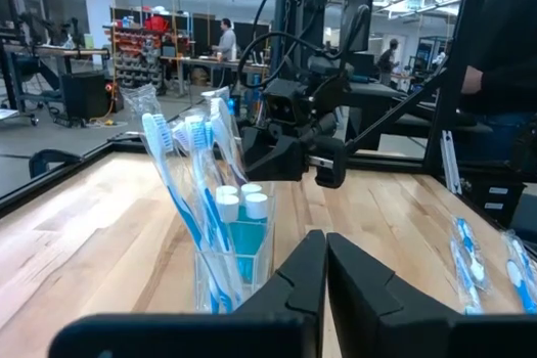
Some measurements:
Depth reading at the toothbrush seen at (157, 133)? Around 236mm.
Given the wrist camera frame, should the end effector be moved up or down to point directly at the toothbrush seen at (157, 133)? The answer is up.
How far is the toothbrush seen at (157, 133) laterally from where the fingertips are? 110mm to the left, roughly.
